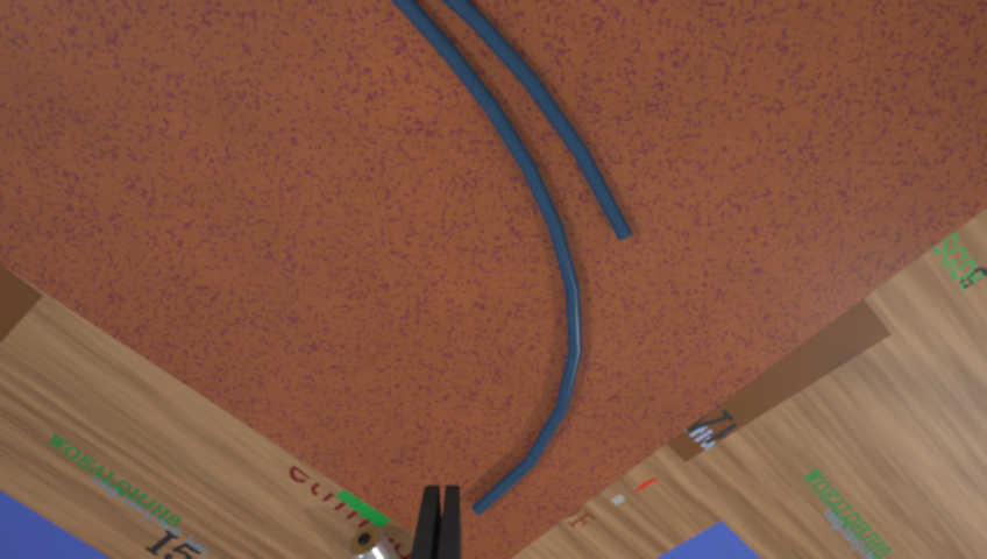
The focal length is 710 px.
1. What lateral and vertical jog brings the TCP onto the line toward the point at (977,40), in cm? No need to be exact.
13 cm to the right; 6 cm up.
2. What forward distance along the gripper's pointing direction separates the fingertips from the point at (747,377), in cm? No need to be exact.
Approximately 11 cm.
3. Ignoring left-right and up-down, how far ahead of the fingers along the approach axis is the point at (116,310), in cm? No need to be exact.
Approximately 11 cm.
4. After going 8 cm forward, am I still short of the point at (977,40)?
Yes.
